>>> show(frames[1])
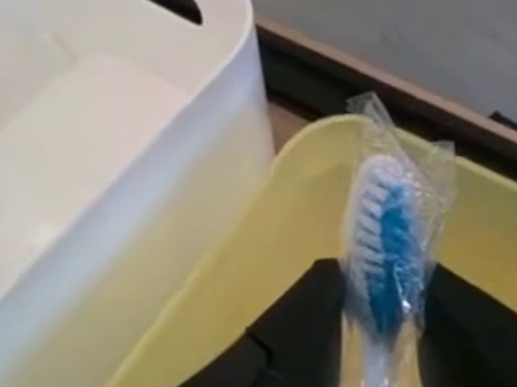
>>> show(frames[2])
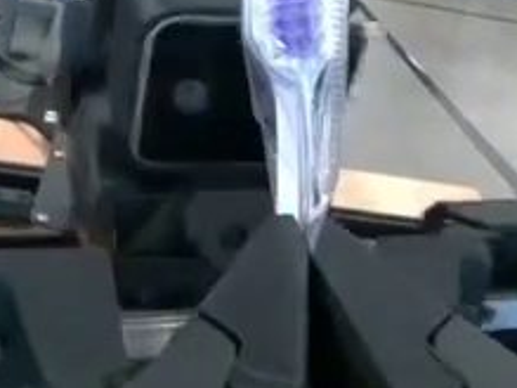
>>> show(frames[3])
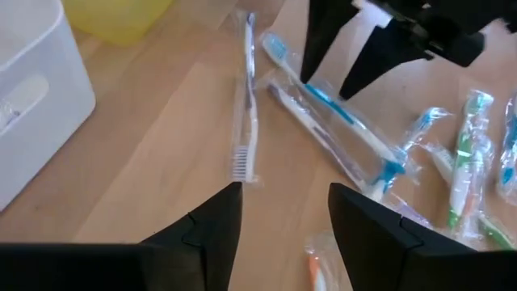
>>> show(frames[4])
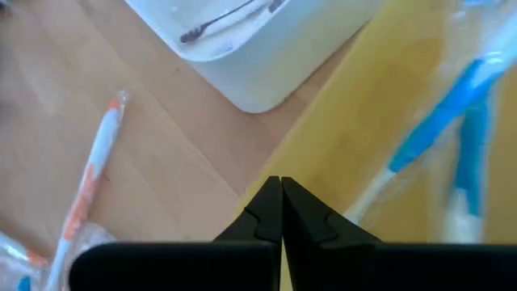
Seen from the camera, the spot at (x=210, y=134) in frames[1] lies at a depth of 16.2 centimeters.
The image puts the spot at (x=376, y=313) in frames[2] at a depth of 7.8 centimeters.
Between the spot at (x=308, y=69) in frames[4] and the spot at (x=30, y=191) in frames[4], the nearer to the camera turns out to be the spot at (x=308, y=69) in frames[4].
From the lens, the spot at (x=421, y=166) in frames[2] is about 294.6 centimeters away.
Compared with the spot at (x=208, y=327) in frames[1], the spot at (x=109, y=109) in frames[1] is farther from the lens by 10.5 centimeters.
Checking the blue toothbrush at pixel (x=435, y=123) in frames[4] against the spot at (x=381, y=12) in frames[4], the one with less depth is the blue toothbrush at pixel (x=435, y=123) in frames[4].
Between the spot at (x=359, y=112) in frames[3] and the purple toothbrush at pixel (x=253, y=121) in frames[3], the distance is 11.3 centimeters.
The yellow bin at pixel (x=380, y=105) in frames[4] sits 17.6 centimeters from the camera.
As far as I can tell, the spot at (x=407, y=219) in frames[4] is 15.1 centimeters from the camera.
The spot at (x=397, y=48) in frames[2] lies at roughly 418.8 centimeters from the camera.
